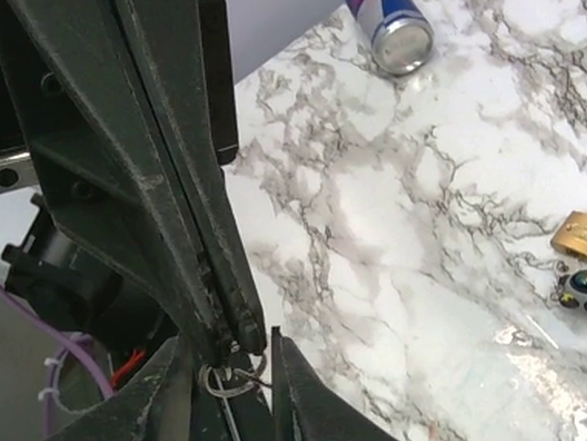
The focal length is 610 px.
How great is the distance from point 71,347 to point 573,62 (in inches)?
19.09

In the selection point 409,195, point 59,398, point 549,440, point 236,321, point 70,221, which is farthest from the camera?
point 59,398

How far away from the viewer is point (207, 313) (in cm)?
11.9

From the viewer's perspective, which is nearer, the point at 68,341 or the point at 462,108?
the point at 462,108

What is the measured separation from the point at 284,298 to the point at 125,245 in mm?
329

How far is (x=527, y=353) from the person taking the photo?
0.36 m

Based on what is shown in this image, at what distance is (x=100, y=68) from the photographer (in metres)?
0.12

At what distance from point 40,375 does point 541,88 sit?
50.5 cm

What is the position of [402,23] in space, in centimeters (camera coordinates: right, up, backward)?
(9.2, 16.5, -53.3)

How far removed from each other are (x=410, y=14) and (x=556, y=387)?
337 mm

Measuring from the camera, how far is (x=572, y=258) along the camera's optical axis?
0.39 metres

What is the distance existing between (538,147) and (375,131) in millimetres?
142

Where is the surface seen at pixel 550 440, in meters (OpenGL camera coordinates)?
(0.140, -0.119, -0.327)

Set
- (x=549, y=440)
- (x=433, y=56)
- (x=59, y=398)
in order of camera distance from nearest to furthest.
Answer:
(x=549, y=440) < (x=59, y=398) < (x=433, y=56)

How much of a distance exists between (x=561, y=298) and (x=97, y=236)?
28.4 centimetres

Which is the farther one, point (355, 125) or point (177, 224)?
point (355, 125)

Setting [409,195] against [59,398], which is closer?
[409,195]

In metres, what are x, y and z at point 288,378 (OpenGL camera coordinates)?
(-0.001, -0.030, -0.112)

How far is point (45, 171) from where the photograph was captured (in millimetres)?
159

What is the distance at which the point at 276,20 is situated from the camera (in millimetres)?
705

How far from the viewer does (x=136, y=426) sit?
8.7 centimetres

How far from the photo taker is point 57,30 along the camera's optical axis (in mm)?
123

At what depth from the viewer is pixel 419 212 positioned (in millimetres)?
465
